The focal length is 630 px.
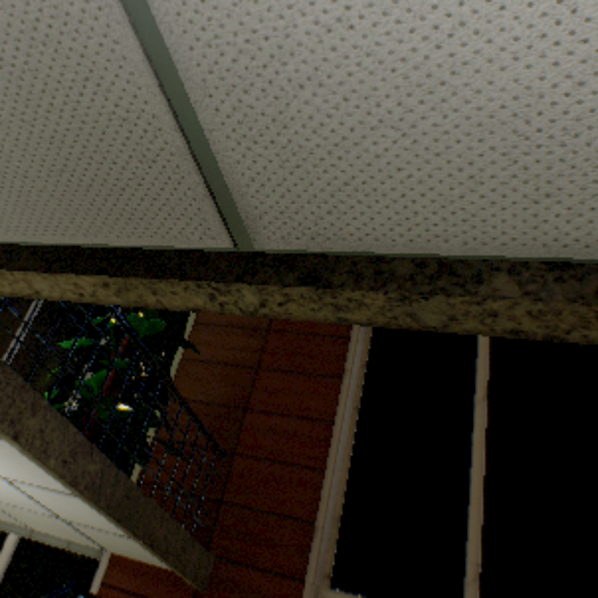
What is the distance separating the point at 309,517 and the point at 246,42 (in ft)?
19.1

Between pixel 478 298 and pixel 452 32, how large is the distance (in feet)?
1.96

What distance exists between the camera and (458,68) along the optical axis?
1.05m

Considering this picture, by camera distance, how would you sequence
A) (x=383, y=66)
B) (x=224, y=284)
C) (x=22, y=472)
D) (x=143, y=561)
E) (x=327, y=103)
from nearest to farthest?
(x=383, y=66) → (x=327, y=103) → (x=224, y=284) → (x=22, y=472) → (x=143, y=561)

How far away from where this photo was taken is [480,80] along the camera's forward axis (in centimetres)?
106

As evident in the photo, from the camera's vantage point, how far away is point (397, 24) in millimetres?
998

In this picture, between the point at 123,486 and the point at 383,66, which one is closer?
the point at 383,66

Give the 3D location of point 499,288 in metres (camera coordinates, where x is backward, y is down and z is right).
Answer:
(-1.42, -0.03, 0.40)

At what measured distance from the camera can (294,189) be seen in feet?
4.49

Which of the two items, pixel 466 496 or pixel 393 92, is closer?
pixel 393 92

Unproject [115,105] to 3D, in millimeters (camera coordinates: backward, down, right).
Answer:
(-1257, -408, -387)

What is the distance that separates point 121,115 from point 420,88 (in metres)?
0.61

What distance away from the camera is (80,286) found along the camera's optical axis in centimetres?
177

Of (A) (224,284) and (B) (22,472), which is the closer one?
(A) (224,284)

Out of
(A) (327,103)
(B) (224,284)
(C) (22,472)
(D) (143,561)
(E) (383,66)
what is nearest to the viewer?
(E) (383,66)

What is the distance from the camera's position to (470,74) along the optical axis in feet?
3.46

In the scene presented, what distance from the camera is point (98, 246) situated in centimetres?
176

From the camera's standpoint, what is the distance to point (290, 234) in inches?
59.4

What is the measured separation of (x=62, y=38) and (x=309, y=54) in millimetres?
486

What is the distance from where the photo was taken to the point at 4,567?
675cm

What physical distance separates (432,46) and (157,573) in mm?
6285

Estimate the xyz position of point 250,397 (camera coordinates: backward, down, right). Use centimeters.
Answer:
(-717, 105, -58)

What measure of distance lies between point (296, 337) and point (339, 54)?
648cm
